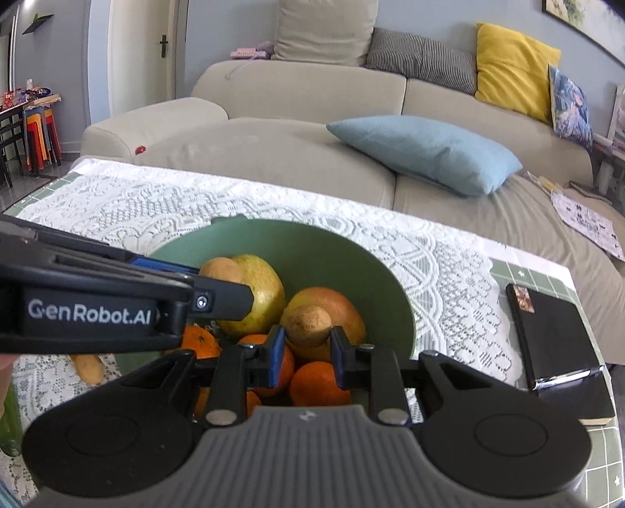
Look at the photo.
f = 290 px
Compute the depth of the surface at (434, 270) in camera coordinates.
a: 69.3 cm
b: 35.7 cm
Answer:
b
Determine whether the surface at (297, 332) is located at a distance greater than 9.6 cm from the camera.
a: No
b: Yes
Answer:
b
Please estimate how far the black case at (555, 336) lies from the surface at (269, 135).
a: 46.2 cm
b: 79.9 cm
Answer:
b
